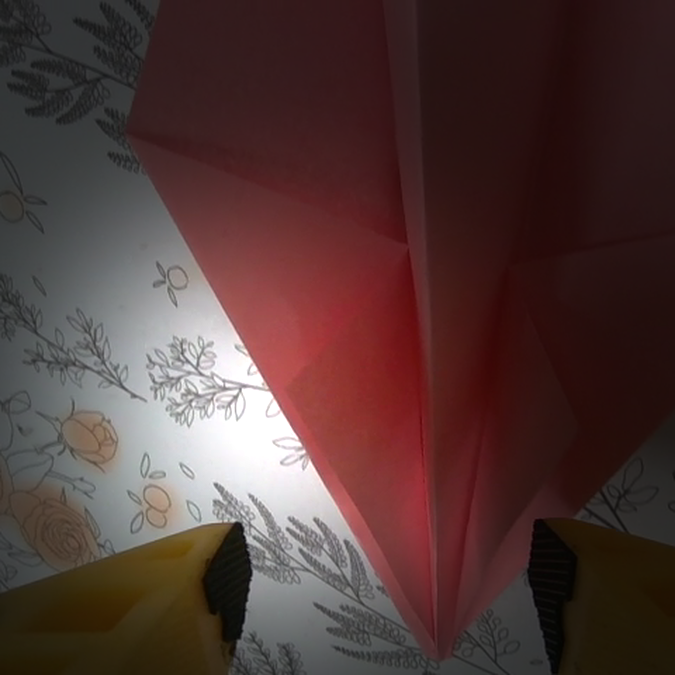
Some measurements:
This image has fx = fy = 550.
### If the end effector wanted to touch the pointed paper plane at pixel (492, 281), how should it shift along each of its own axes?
Right by 0.017 meters; up by 0.041 meters; forward by 0.017 meters.

